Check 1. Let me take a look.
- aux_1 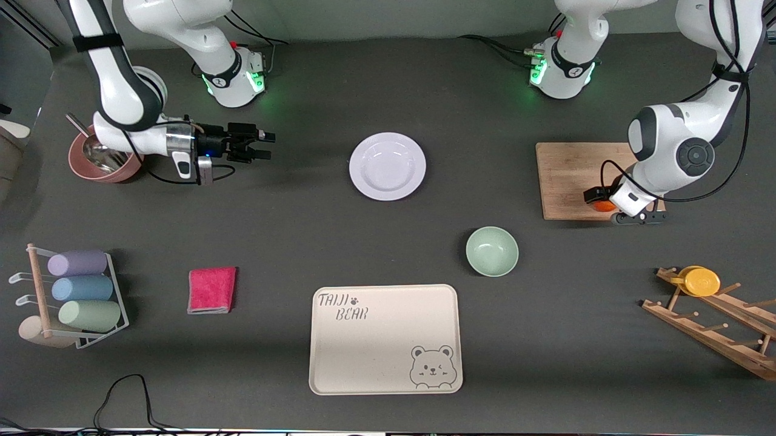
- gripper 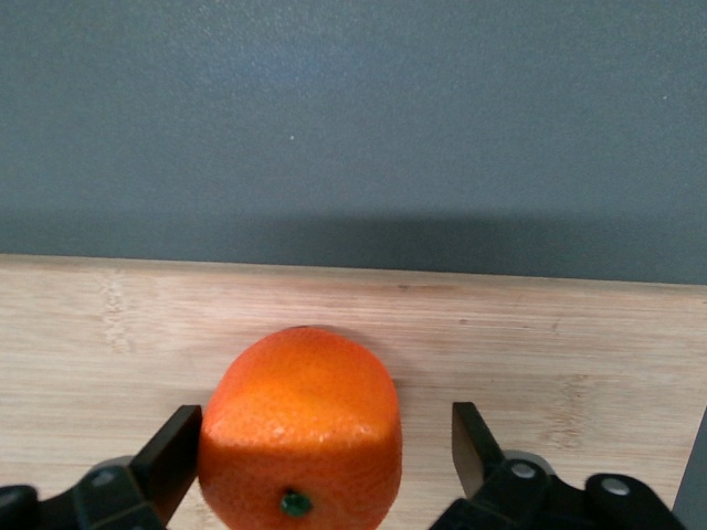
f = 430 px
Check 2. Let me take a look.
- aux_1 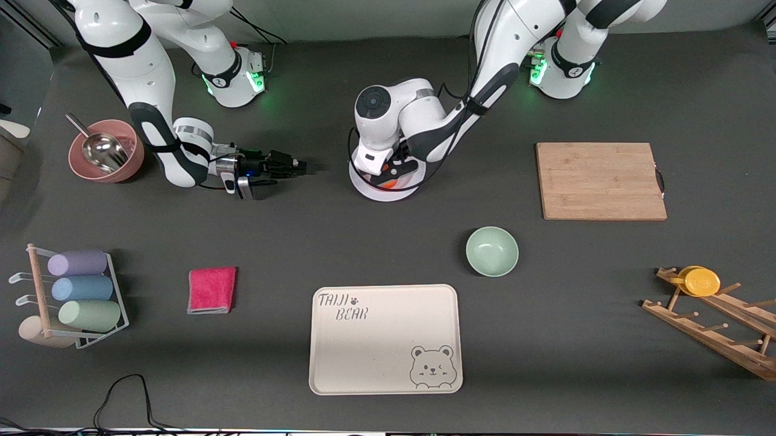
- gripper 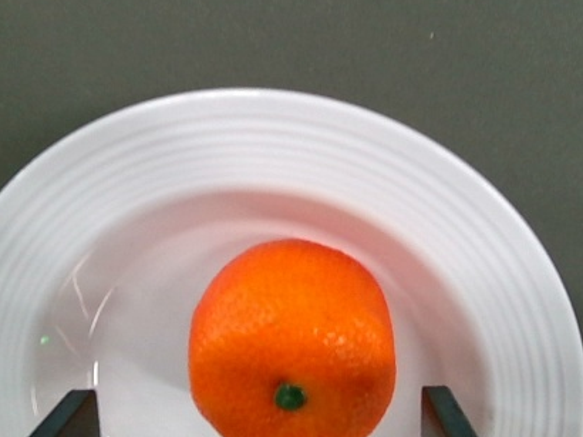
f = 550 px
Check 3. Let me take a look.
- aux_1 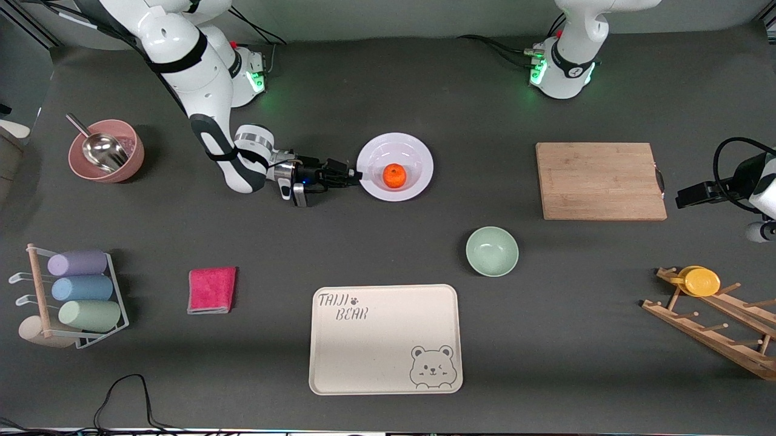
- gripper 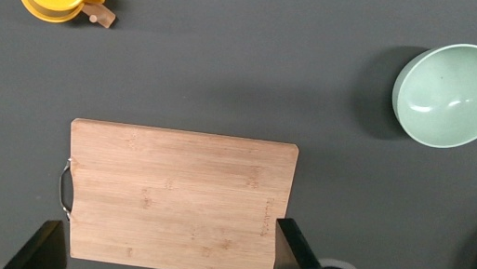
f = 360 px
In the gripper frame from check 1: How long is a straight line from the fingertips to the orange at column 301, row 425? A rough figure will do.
0.05 m
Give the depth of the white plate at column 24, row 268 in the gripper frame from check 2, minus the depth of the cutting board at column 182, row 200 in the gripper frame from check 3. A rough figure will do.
-0.36 m
